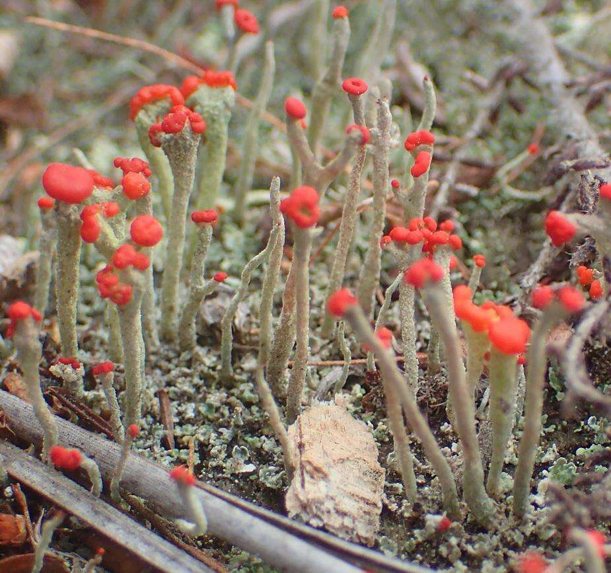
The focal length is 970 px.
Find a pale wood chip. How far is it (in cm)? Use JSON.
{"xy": [336, 473], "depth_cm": 7.5}
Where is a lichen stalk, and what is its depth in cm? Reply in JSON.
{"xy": [461, 408], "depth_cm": 6.7}
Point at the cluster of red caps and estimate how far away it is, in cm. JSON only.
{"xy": [492, 322], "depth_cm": 6.7}
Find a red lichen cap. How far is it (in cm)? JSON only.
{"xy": [154, 96], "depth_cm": 8.7}
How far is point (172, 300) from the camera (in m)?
0.091
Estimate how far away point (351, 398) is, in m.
0.086
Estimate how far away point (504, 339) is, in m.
0.064
